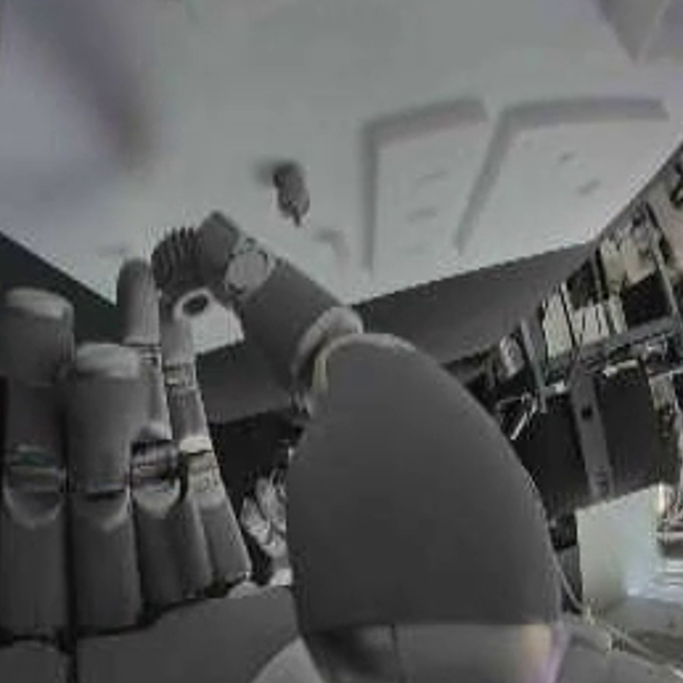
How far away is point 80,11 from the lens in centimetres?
6.2

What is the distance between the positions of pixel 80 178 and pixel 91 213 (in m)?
0.02

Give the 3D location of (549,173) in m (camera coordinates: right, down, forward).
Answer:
(0.122, -0.078, 0.187)

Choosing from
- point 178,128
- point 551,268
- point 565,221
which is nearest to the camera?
point 178,128

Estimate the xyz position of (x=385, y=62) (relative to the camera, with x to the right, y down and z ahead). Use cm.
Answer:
(1.8, -7.6, 11.1)

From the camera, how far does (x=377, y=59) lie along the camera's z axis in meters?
0.11

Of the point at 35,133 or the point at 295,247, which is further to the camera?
the point at 295,247

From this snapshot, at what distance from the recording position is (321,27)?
94 millimetres

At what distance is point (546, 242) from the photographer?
282 mm

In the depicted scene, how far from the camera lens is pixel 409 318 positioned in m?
0.40

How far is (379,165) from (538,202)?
129mm

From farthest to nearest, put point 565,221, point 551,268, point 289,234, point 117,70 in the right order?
point 551,268 → point 565,221 → point 289,234 → point 117,70

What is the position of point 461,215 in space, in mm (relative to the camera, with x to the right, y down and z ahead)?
(75, -61, 213)

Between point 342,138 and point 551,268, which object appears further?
point 551,268

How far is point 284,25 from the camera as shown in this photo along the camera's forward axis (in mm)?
90

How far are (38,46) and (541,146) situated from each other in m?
0.21

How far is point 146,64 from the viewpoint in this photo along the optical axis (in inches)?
3.33

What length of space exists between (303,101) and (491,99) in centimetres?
7.9

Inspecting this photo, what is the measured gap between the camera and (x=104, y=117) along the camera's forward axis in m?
0.09

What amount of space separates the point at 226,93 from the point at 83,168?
2.28 inches

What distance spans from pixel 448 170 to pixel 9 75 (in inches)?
7.00

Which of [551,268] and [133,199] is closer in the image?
[133,199]

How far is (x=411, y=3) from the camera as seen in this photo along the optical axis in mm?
93
